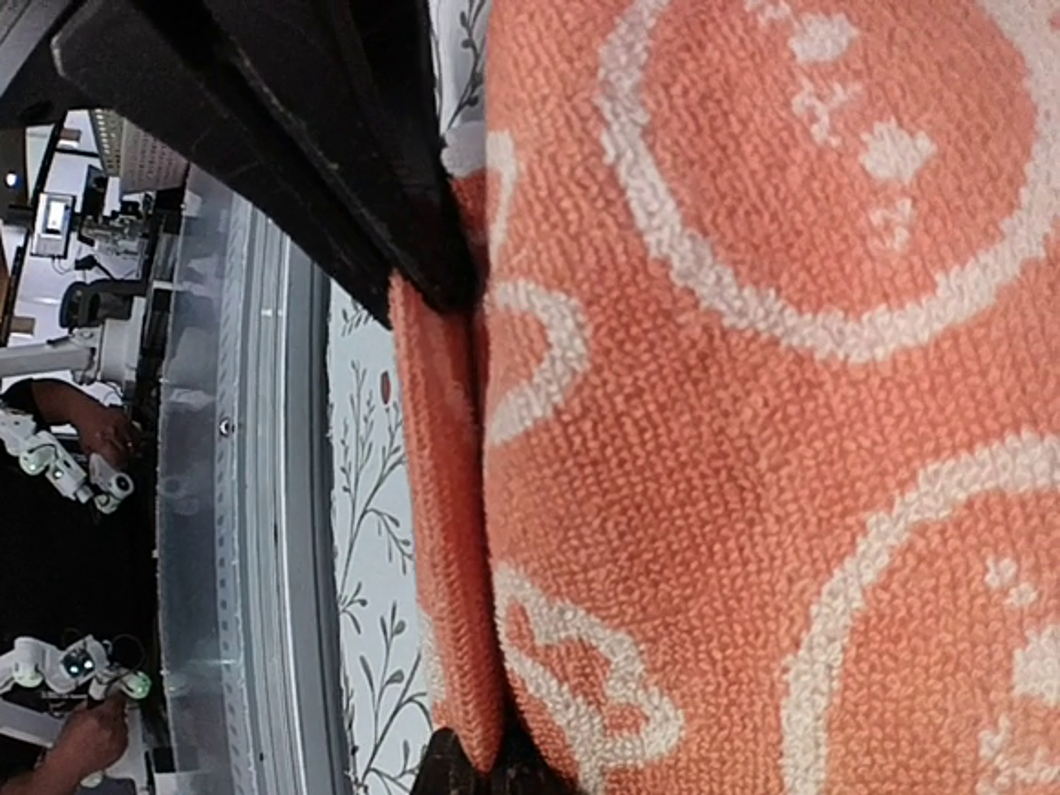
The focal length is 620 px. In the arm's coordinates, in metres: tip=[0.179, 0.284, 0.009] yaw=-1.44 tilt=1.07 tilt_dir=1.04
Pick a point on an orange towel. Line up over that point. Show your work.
Orange towel: at (737, 457)
Spot straight below the gripper: (486, 753)
Gap right in the image ~ 0.047 m
Gap up in the image ~ 0.044 m
Image right, in the arm's axes = (cos(yaw), sin(yaw)) = (cos(-1.44), sin(-1.44)) = (0.130, -0.991)
Image up, in the arm's axes = (-sin(yaw), cos(yaw)) = (0.991, 0.130)
Move = gap right * image right + gap up * image up = 0.047 * (0.130, -0.991) + 0.044 * (0.991, 0.130) = (0.050, -0.041) m
Goal = tip + move = (0.179, 0.284) + (0.050, -0.041) = (0.229, 0.243) m
Length of the move = sqrt(0.050**2 + (-0.041)**2) = 0.065 m
Lined up already (within 0.02 m)? 0.065 >= 0.02, so no
